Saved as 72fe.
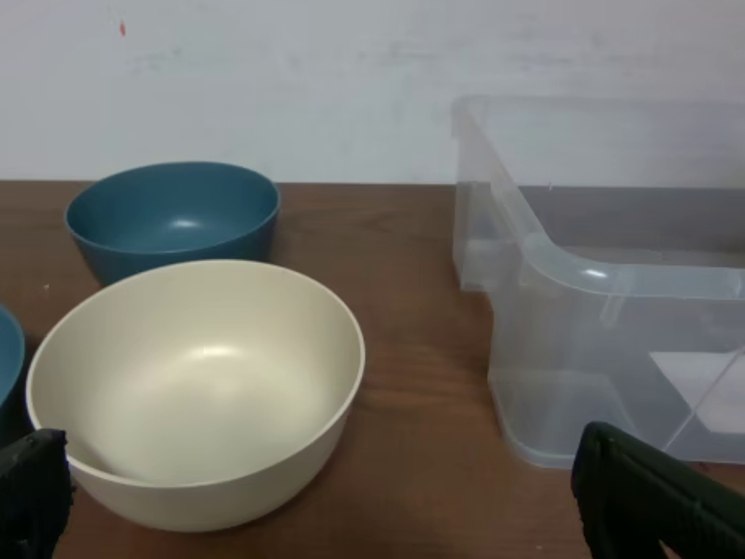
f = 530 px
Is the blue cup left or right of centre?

Left

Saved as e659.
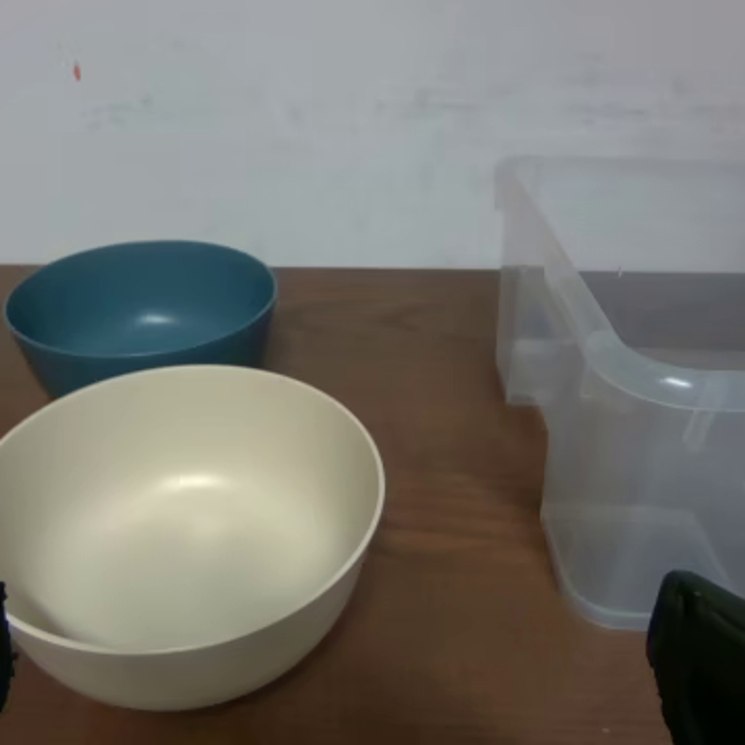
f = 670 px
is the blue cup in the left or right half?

Left

